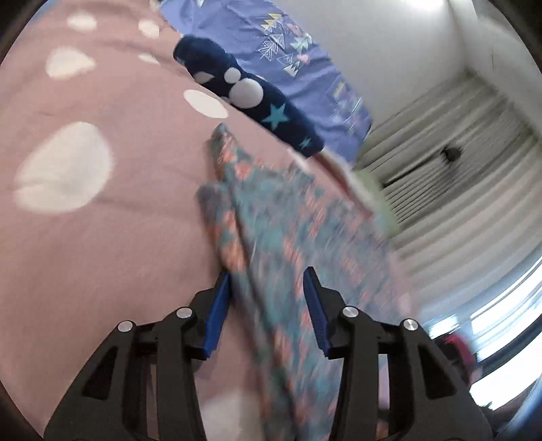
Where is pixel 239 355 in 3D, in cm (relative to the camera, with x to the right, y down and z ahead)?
(-1.6, 7.0, 9.2)

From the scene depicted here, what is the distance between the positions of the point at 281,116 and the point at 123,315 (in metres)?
0.40

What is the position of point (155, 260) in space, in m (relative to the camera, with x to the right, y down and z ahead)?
(-0.056, 0.020, 0.091)

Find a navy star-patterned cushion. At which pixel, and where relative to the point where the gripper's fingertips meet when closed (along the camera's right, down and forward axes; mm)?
(250, 98), offset (-32, -250, 192)

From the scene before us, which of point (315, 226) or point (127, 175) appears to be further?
point (315, 226)

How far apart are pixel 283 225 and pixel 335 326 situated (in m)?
0.10

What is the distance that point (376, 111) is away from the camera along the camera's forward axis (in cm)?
138.2

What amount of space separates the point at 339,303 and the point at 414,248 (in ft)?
4.83

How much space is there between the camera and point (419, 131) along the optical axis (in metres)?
1.27

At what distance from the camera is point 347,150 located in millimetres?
1258

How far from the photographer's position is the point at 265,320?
0.10m

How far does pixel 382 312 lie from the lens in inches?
10.98

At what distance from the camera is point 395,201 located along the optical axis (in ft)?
4.33

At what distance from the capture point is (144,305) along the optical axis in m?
0.07

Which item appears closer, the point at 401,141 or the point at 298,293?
the point at 298,293

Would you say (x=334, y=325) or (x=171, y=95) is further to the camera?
(x=171, y=95)

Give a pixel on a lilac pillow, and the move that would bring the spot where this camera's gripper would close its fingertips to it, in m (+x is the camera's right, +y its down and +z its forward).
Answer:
(305, 68), offset (0.185, -0.823, 0.727)

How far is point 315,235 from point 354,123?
4.261 feet

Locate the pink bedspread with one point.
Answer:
(84, 220)

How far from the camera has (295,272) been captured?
138 mm
